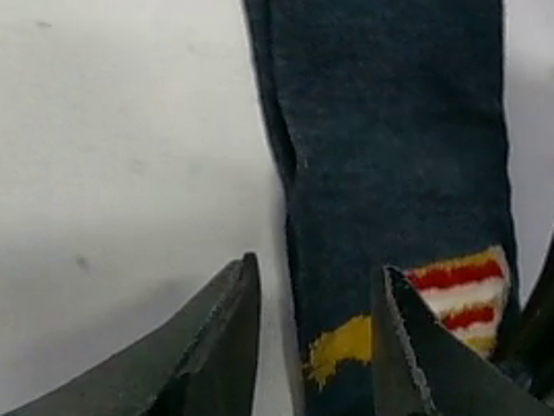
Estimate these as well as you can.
* **the spot at <95, 106> distance from viewpoint:** 18 cm
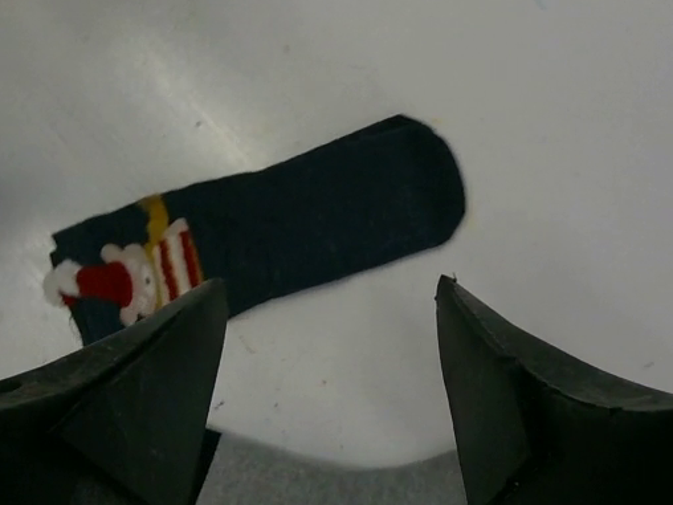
* **the spot at <661, 206> distance from viewpoint:** 36 cm
